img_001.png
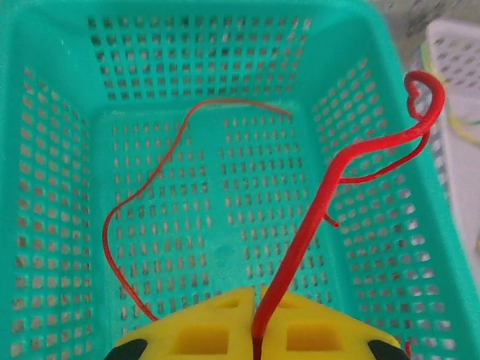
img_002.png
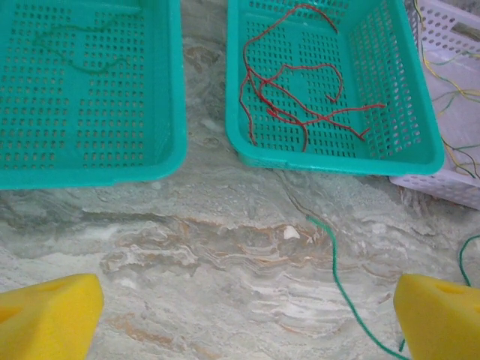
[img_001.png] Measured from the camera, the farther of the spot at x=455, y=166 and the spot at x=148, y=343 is the spot at x=455, y=166.
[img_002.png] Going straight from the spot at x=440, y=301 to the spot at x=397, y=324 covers 0.363 m.
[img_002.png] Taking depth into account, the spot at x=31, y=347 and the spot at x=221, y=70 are 0.430 m apart.
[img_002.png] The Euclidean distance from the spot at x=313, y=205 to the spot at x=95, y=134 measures 0.297 m.
